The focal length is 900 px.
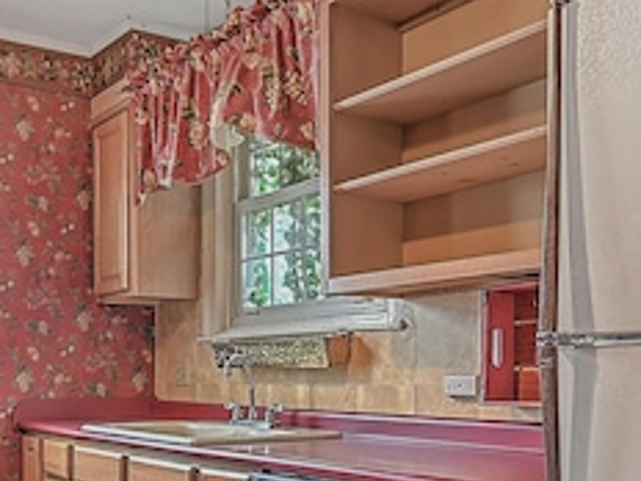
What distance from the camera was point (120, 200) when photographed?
3.73m

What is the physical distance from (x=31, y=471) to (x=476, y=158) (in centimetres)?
227

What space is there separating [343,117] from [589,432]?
159cm

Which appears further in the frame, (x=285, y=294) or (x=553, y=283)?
(x=285, y=294)

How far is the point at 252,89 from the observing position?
9.89ft

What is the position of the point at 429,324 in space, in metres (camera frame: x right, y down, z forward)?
(0.32, 0.26, 2.70)

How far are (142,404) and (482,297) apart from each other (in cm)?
204

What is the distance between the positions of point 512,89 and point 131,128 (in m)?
1.75

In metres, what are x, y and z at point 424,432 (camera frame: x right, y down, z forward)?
(0.31, 0.57, 2.65)

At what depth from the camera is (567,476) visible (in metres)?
1.28

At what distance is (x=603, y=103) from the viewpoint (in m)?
1.31

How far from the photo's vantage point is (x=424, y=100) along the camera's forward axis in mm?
2577

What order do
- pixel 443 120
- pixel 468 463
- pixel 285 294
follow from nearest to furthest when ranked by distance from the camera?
pixel 468 463, pixel 443 120, pixel 285 294

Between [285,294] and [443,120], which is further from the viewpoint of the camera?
[285,294]

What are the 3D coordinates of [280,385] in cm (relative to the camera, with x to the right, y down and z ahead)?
(-15, 53, 327)

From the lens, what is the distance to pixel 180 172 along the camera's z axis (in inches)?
133

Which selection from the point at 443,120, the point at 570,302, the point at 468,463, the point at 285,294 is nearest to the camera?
the point at 570,302

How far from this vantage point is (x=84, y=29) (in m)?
3.84

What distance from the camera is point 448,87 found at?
8.10 feet

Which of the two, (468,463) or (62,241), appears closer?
(468,463)

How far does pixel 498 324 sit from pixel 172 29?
2072 mm

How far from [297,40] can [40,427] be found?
1.76 m

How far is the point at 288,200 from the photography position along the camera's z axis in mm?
3371
